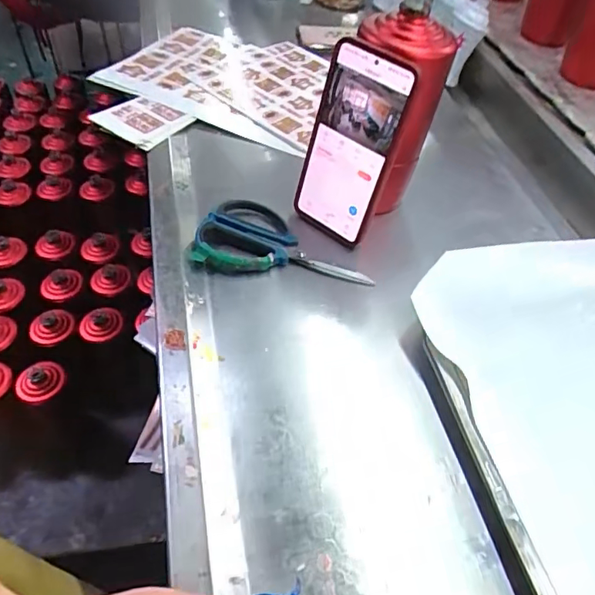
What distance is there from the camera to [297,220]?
53.0 centimetres

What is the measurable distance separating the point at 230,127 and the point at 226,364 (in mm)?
333

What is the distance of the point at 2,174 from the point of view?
1.195 meters

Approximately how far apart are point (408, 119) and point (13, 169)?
1.094 m

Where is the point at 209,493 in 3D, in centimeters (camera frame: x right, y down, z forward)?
(-5.7, 12.6, 33.0)

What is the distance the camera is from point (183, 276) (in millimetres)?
444

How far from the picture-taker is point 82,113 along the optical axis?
4.574 feet

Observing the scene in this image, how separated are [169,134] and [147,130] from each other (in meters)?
0.026

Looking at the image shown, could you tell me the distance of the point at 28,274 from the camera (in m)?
1.030

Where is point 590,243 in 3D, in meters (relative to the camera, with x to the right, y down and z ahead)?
(0.282, -0.052, 0.496)

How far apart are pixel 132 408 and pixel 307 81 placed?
685mm

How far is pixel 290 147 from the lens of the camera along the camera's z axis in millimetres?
607

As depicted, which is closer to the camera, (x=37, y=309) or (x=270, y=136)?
(x=270, y=136)

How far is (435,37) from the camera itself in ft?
1.430

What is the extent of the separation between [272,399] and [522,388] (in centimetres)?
21.5

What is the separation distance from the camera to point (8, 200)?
1142mm

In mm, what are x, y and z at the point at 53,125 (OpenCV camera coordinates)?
(-635, -448, 1341)

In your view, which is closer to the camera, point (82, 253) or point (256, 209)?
point (256, 209)

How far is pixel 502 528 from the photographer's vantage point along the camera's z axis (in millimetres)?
325

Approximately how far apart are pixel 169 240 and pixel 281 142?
215mm

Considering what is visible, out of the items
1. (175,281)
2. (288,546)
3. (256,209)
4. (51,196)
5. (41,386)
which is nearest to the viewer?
(288,546)

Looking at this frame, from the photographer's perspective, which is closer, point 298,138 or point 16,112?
point 298,138

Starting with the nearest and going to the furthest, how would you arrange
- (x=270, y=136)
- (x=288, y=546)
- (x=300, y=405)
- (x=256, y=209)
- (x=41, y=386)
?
1. (x=288, y=546)
2. (x=300, y=405)
3. (x=256, y=209)
4. (x=270, y=136)
5. (x=41, y=386)
